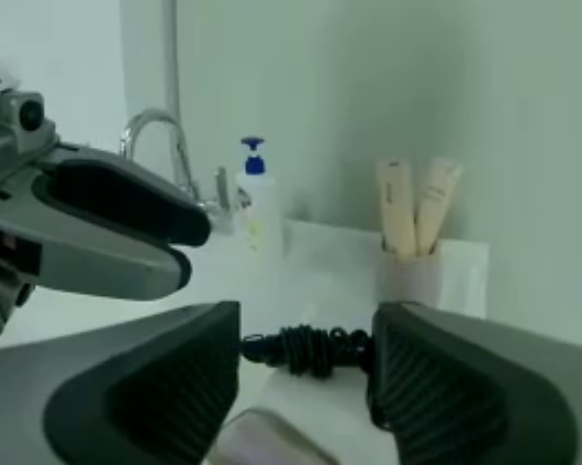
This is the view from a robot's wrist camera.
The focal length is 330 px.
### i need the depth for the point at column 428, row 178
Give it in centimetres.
43.3 cm

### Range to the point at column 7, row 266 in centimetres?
14.0 cm

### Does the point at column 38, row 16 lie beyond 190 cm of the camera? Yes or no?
No

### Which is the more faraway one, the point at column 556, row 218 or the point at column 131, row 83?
The point at column 131, row 83

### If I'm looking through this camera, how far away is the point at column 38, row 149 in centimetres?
17.3 cm

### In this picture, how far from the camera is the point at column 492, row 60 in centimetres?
46.8 cm

